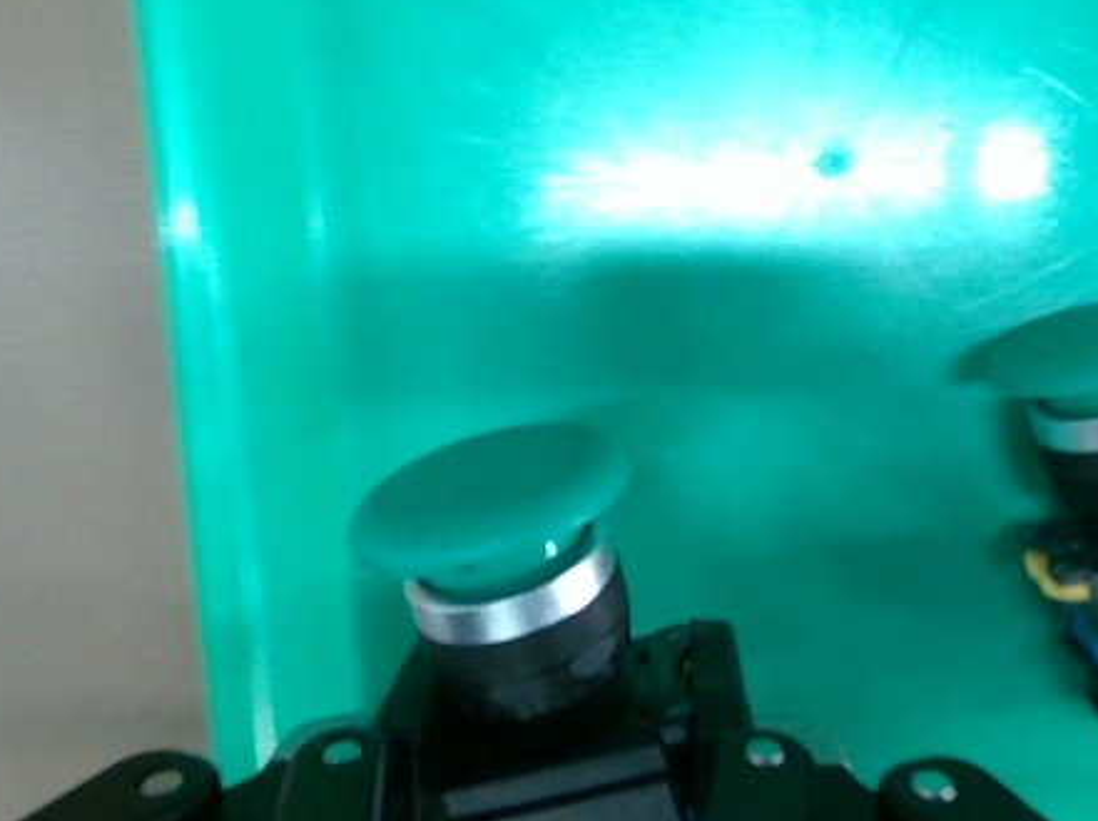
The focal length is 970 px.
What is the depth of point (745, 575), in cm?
19.7
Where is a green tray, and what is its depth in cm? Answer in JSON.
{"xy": [653, 88], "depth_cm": 19.1}
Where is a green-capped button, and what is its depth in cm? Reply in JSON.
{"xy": [481, 518], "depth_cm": 13.5}
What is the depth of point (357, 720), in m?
0.13
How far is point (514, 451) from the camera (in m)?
0.16
